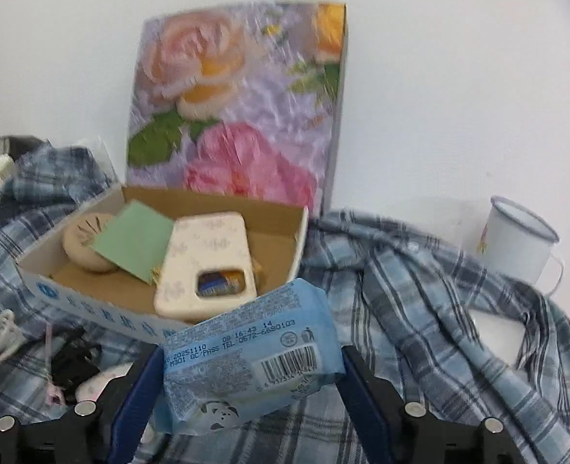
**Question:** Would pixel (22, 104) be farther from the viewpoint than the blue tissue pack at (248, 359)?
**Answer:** yes

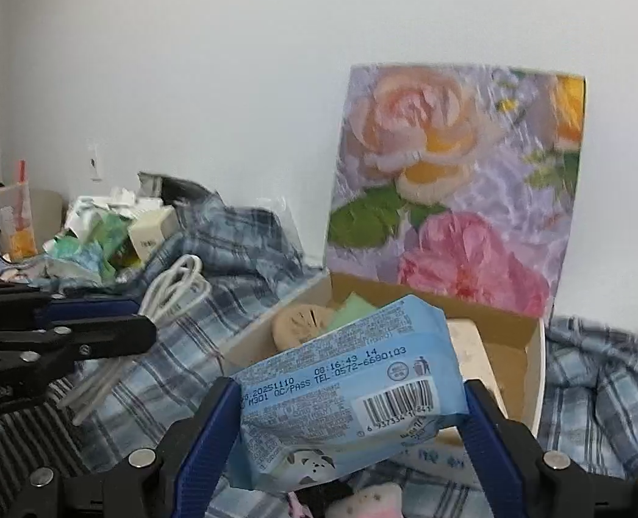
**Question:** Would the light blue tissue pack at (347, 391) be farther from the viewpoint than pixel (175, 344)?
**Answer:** no

